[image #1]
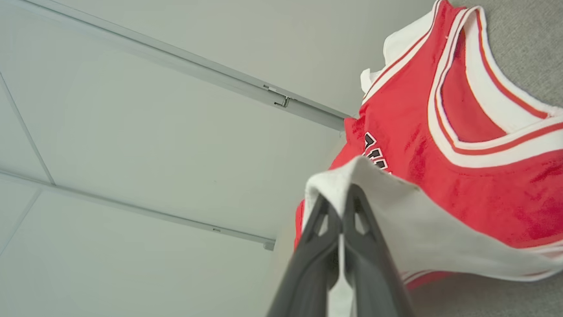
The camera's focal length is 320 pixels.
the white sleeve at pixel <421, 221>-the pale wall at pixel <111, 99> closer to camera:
the white sleeve
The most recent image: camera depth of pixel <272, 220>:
1407 millimeters
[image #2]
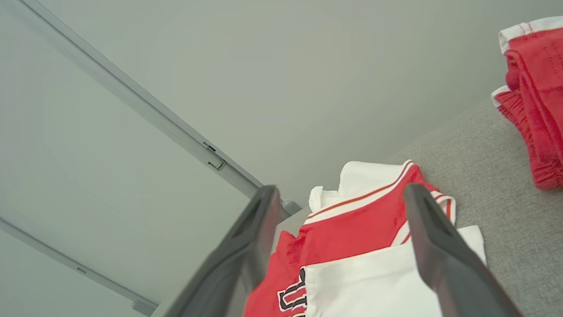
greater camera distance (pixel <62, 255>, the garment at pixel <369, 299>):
pixel <62, 255>
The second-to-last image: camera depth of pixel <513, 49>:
169 millimeters
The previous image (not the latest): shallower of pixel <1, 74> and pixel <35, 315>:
pixel <1, 74>
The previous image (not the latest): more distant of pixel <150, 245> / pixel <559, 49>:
pixel <150, 245>
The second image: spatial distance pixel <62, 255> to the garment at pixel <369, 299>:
1414 millimeters
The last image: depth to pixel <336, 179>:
737 millimeters
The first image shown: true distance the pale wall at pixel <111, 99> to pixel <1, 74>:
275 millimeters
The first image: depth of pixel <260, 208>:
1331 millimeters
